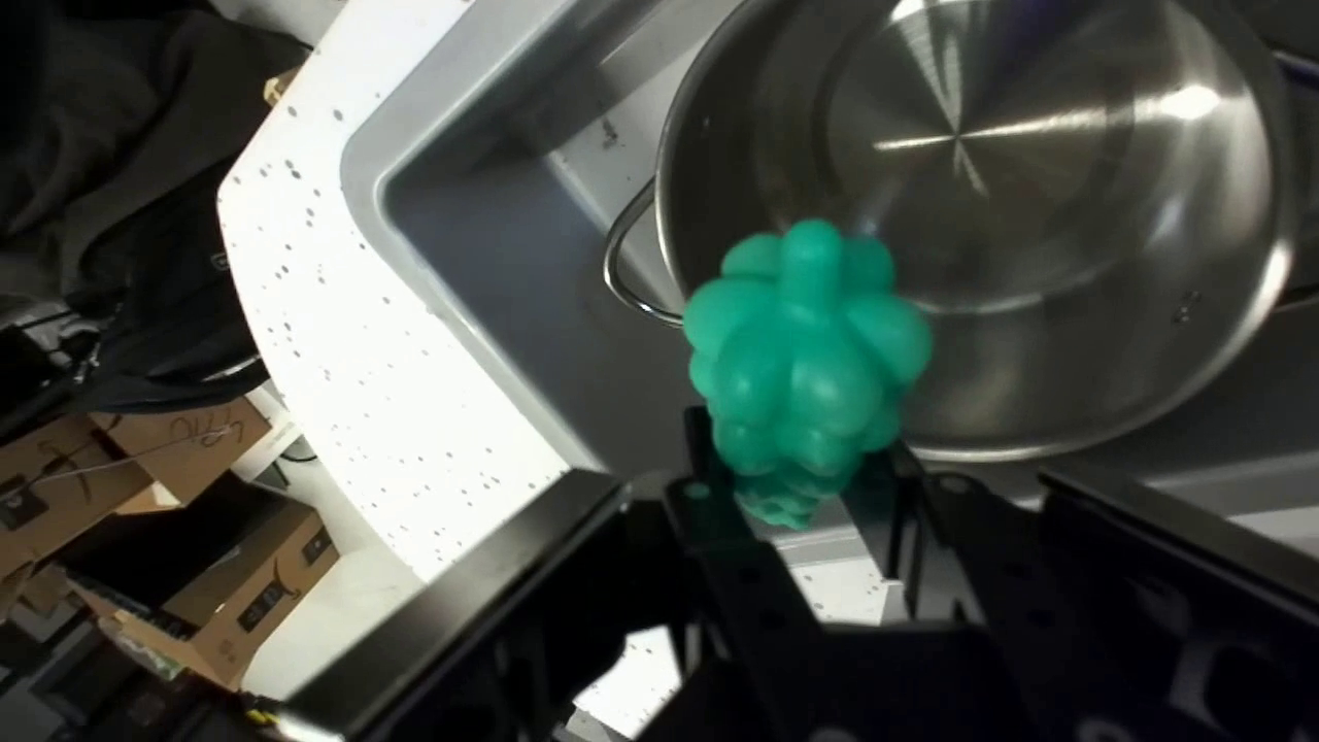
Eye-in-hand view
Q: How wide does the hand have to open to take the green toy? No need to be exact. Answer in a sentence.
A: A grasp on the green toy requires a jaw opening of about 42 millimeters.
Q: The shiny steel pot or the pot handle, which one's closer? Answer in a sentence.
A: Looking at the pot handle and the shiny steel pot, what sits nearer the lens is the shiny steel pot.
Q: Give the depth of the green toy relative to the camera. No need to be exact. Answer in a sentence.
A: The depth of the green toy is 135 millimeters.
